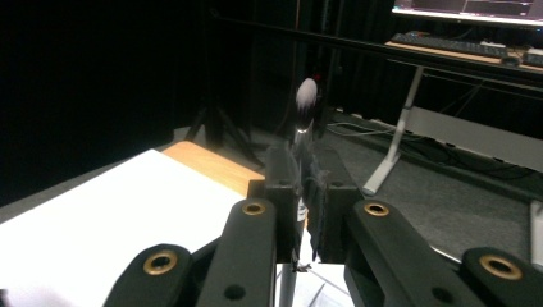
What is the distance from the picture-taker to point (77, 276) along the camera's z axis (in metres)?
0.390

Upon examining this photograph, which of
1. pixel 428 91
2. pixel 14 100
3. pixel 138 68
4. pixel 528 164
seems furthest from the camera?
pixel 428 91

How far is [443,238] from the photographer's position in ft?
4.247

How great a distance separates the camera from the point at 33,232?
0.450 metres

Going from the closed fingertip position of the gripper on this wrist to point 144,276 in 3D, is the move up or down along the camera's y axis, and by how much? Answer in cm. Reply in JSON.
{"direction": "down", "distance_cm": 1.7}

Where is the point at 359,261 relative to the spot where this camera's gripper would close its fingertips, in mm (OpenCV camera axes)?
(13, 21, -42)

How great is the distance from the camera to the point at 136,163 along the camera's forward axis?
61.3 cm

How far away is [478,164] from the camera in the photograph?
5.819 feet

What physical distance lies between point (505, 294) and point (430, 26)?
2.063m

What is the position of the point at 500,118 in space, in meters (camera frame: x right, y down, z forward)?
(1.326, -0.202, 1.599)

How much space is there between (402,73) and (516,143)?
0.836 meters

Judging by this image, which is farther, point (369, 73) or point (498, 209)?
point (369, 73)

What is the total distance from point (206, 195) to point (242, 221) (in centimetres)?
49.4

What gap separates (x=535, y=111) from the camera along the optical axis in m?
1.505

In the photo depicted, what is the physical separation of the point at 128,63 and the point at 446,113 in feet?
5.762

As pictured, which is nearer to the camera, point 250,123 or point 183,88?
point 183,88

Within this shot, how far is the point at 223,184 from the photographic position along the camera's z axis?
599 mm

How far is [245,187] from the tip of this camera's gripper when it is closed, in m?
0.490

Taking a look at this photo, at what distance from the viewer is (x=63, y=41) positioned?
0.759 metres

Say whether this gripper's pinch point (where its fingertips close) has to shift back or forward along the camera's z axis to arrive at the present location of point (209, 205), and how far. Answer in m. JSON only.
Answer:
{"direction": "forward", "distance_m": 0.408}

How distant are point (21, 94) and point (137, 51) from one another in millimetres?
378

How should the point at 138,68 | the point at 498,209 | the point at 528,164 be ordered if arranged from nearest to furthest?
the point at 138,68
the point at 528,164
the point at 498,209

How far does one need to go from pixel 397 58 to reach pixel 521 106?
3.415ft

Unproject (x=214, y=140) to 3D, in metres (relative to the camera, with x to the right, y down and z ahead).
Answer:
(-0.353, -0.082, 1.743)

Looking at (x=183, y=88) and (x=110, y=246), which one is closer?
(x=110, y=246)

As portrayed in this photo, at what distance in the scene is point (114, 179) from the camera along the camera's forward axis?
0.564 metres

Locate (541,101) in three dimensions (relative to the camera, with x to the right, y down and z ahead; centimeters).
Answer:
(143.6, -27.4, 147.4)
